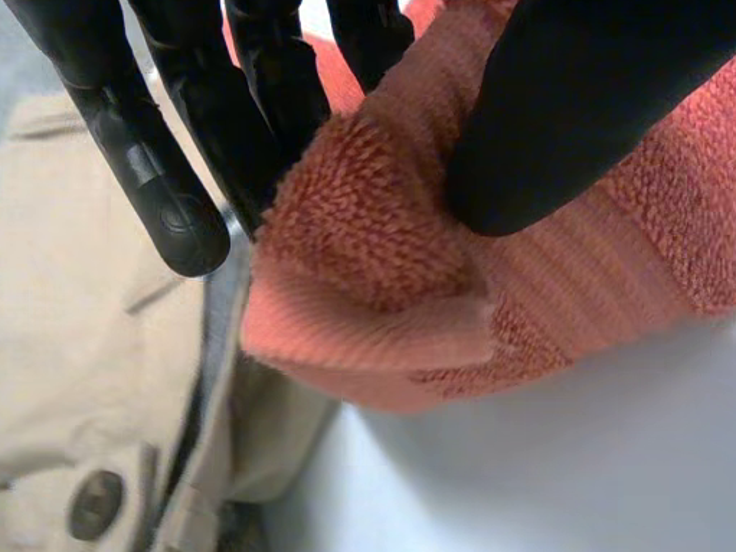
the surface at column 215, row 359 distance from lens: 171 mm
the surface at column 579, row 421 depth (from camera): 167 mm
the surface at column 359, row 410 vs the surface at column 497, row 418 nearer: the surface at column 497, row 418
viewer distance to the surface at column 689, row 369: 158 mm
